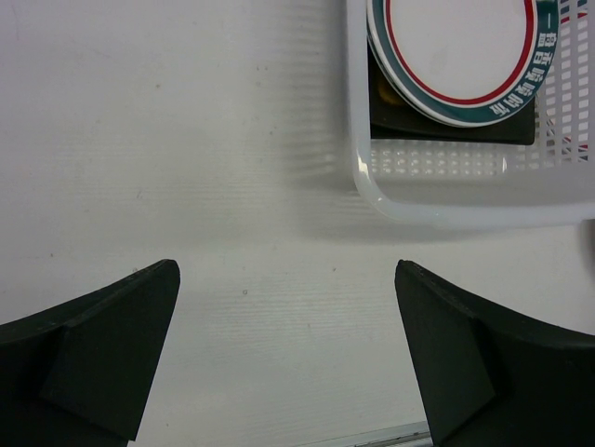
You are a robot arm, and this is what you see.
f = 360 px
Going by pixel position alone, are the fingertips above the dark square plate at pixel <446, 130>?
No.
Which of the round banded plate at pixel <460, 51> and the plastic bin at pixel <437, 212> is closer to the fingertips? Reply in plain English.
In the comparison of the plastic bin at pixel <437, 212> and the round banded plate at pixel <460, 51>, the gripper's nearest is the plastic bin.
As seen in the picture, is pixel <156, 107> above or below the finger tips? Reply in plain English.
In the picture, pixel <156, 107> is above the finger tips.
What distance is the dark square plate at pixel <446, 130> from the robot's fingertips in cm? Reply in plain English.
The dark square plate at pixel <446, 130> is located 24.7 cm from the end effector's fingertips.
